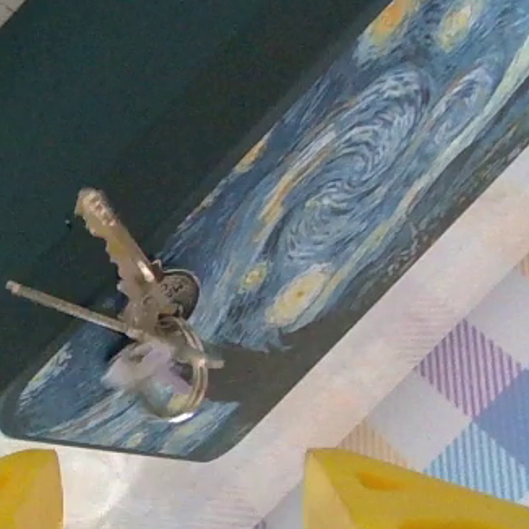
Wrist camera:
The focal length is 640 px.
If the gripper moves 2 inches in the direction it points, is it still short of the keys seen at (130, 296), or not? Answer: no
